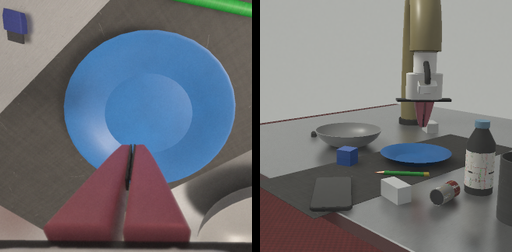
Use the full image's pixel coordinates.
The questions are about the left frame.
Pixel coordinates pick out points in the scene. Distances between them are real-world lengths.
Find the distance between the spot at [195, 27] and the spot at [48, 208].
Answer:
13 inches
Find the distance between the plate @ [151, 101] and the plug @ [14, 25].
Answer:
6 inches
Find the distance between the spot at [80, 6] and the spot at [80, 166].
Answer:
8 inches
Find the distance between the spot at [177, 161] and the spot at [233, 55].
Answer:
5 inches
